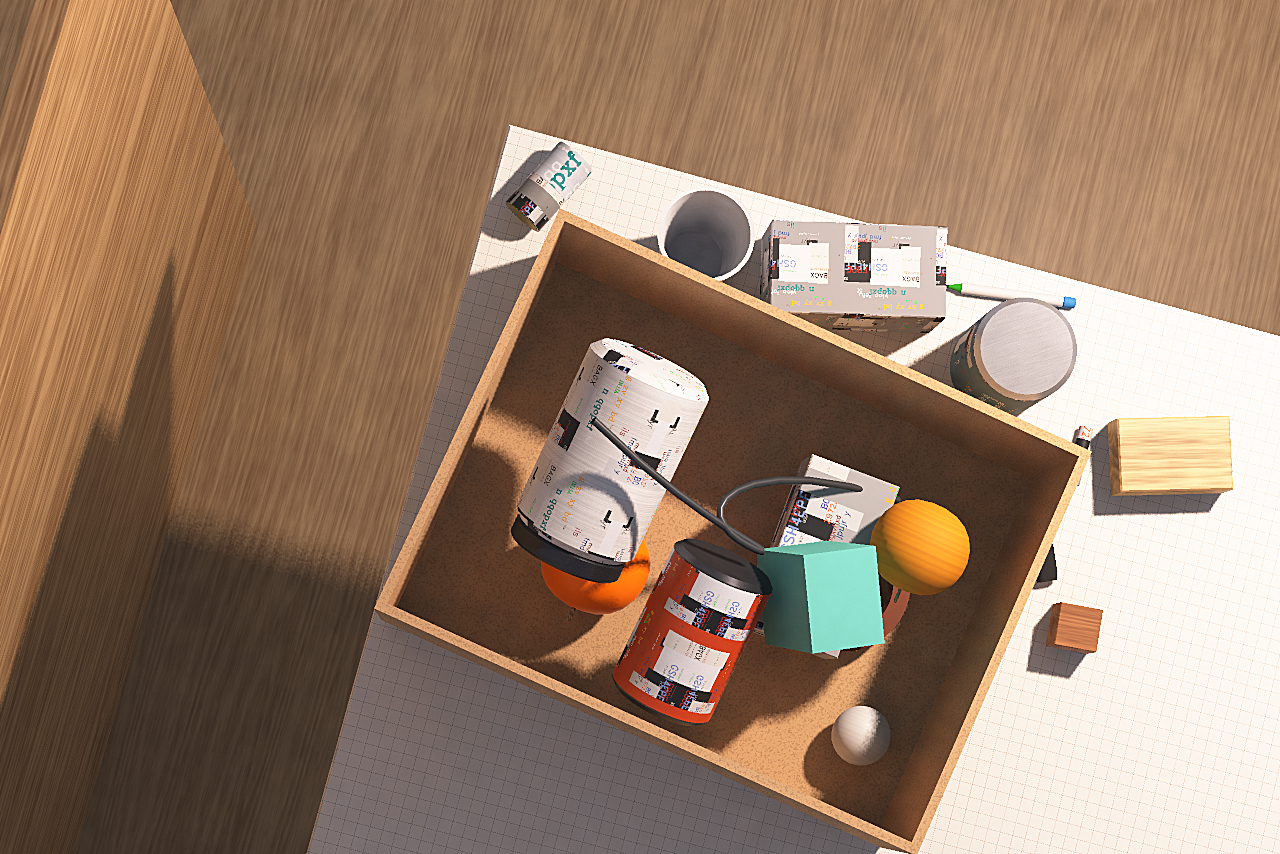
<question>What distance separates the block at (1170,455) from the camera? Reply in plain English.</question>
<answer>Around 2.14 m.</answer>
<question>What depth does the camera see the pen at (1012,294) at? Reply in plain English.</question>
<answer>2.17 m, roughly.</answer>
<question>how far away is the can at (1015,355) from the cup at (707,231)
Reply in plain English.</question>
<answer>Roughly 0.25 m in a straight line.</answer>
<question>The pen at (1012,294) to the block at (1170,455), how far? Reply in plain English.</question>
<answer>Roughly 0.17 m in a straight line.</answer>
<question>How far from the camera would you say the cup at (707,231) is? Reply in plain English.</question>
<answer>That's 2.15 m.</answer>
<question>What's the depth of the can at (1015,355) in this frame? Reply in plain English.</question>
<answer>Close to 2.06 m.</answer>
